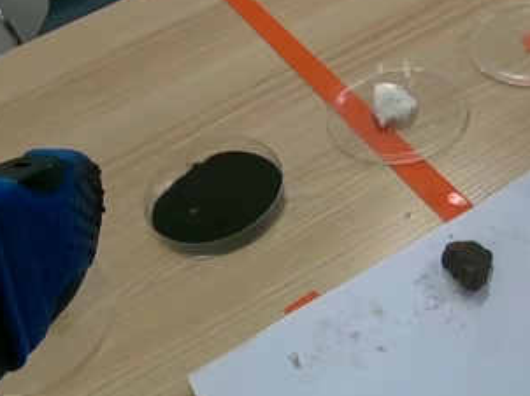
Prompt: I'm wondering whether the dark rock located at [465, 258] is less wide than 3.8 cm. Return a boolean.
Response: true

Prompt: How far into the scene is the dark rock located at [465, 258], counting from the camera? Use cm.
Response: roughly 34.9 cm

